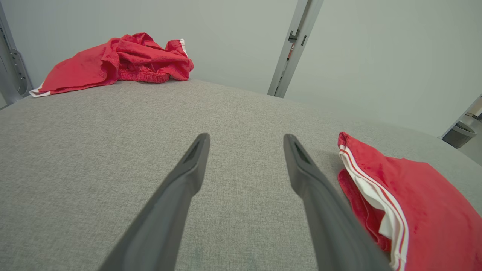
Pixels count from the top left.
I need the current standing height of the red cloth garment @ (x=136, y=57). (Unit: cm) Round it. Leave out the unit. 5
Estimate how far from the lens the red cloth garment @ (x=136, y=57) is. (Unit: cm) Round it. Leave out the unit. 34
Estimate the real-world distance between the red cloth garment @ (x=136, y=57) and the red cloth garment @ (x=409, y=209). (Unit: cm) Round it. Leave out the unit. 48
